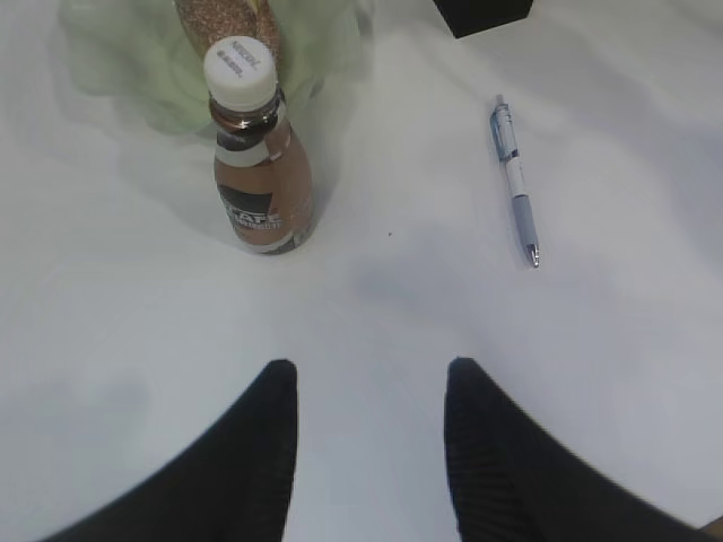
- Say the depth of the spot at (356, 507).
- Somewhere near 33.1 cm.
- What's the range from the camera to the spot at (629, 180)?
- I'd say 43.1 cm.
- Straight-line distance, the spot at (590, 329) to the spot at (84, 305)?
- Just about 34.1 cm.
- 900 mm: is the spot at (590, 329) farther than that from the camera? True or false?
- false
